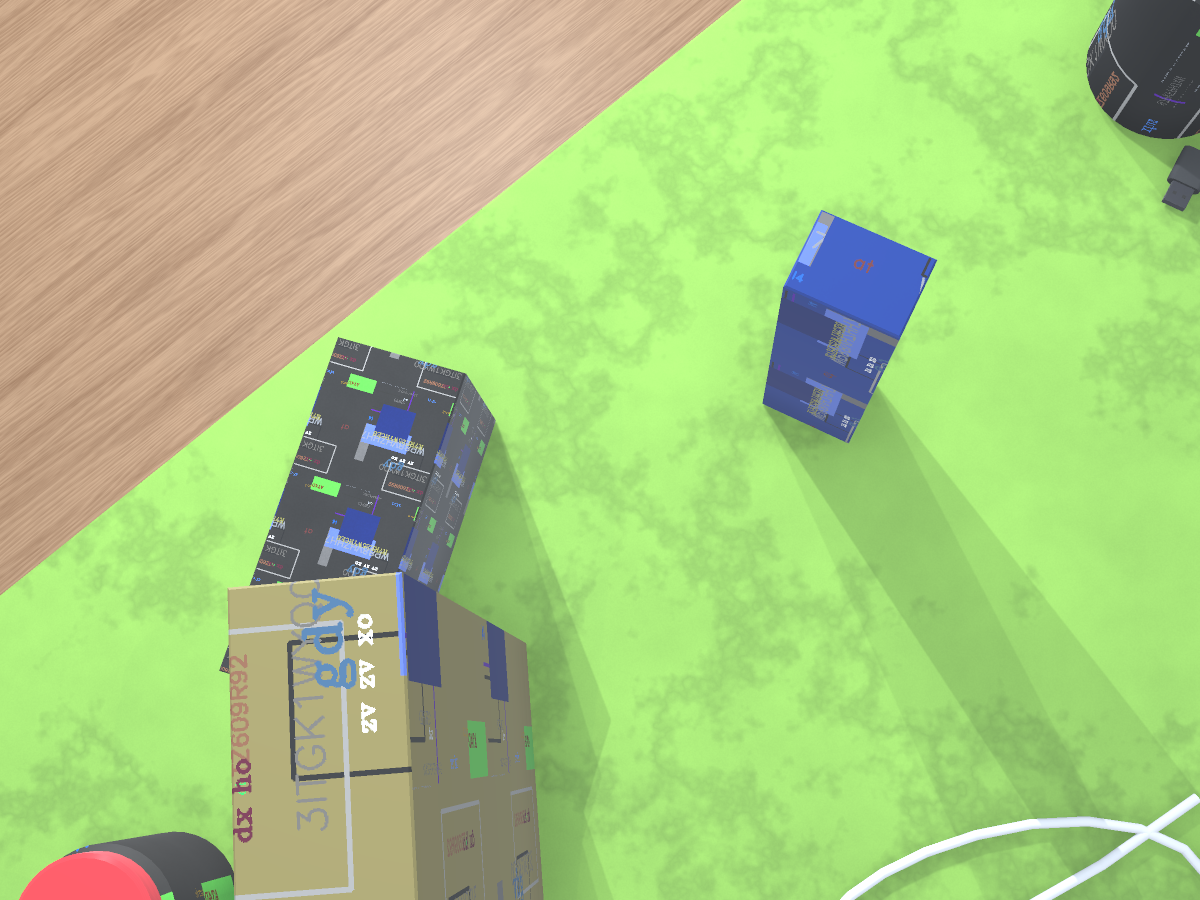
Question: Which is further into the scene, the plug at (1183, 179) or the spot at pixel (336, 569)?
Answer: It's the plug at (1183, 179).

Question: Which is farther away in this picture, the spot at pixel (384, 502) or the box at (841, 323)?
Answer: It would be the spot at pixel (384, 502).

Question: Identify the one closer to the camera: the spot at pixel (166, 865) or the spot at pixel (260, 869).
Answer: That's the spot at pixel (260, 869).

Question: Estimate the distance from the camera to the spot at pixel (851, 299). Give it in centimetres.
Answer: 53.3 cm, roughly.

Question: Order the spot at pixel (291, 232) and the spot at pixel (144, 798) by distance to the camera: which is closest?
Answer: The spot at pixel (144, 798), I think.

